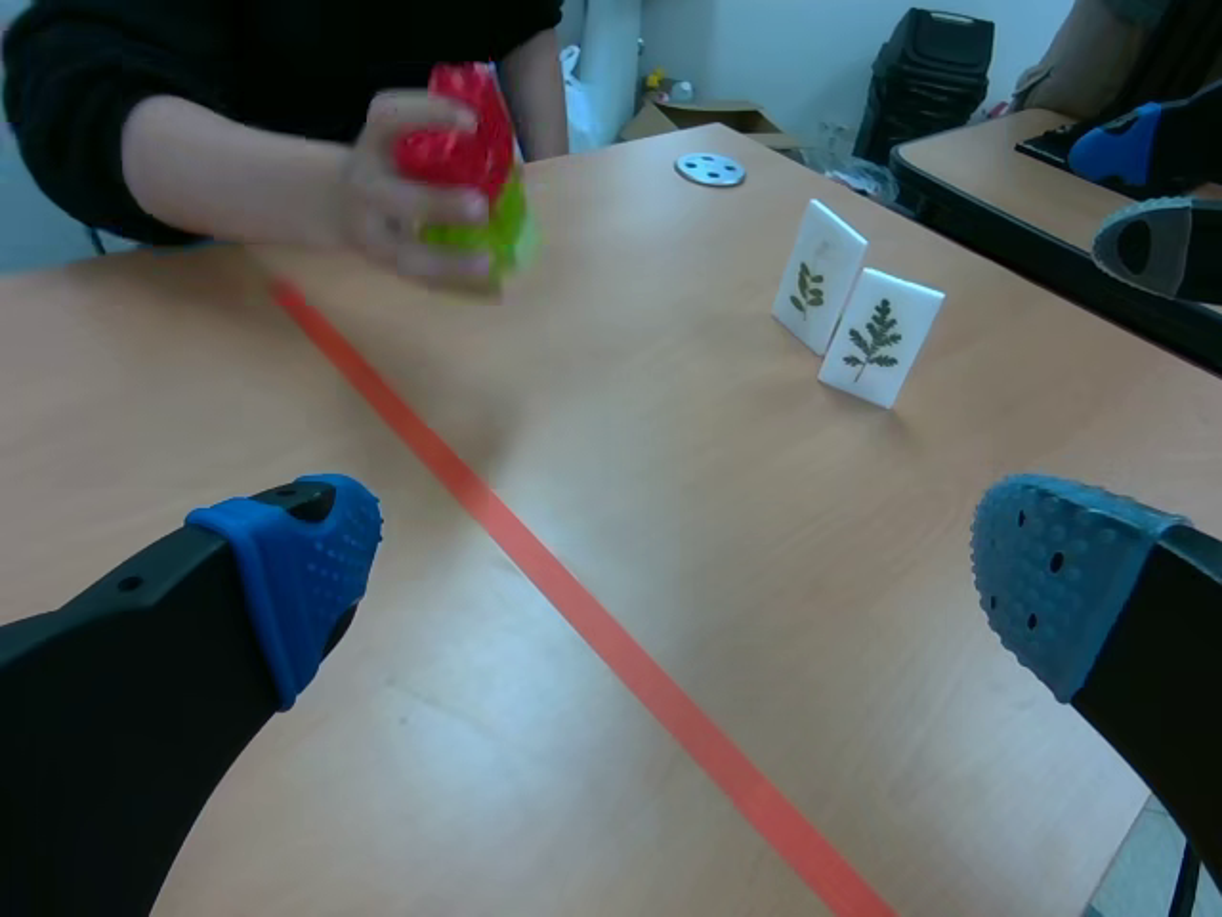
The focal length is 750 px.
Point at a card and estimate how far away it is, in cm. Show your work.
Pixel: (888, 316)
Endpoints: (843, 320), (918, 353)
Span in the image = √((918 - 843)² + (353 - 320)²) = 82 px
Real span ≈ 5.5 cm
Depth = focal length · real span / span in the image = 750 · 5.5 / 82 = 50.3 cm
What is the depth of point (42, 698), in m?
0.062
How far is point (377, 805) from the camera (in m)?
0.307
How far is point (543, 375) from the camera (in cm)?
51.1
